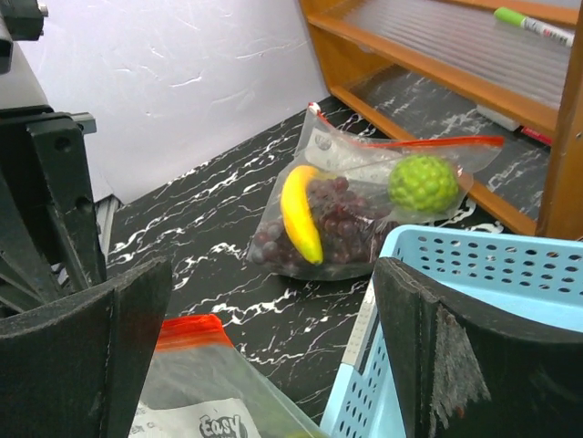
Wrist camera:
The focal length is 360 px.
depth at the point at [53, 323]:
7.8cm.
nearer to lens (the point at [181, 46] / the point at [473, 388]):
The point at [473, 388].
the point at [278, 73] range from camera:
67.5cm.
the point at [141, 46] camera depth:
59.3cm.
